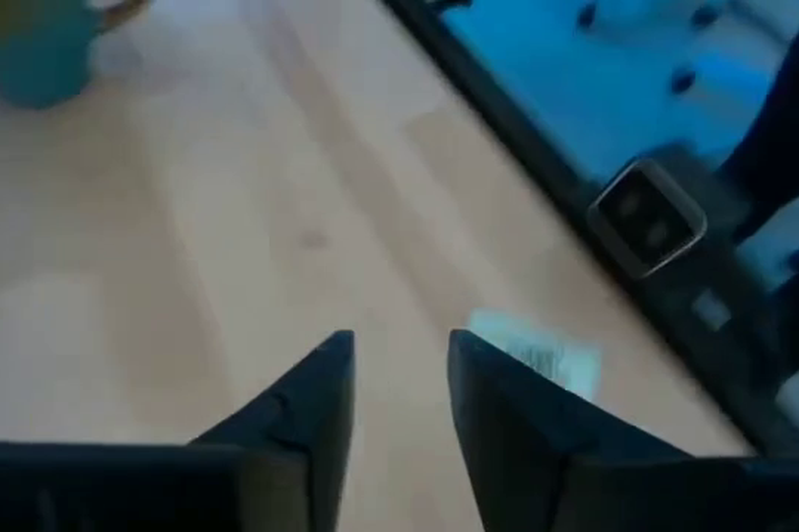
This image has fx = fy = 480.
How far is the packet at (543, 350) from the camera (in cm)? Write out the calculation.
Real size ≈ 6.3 cm
Edges: (471, 314), (599, 378)
Size in the image = sqrt((599 - 471)^2 + (378 - 314)^2) = 143 px
Depth = focal length * real size / size in the image = 480 * 6.3 / 143 = 21.1 cm
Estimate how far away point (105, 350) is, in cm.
22.4
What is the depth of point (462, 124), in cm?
28.2
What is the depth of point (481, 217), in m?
0.254
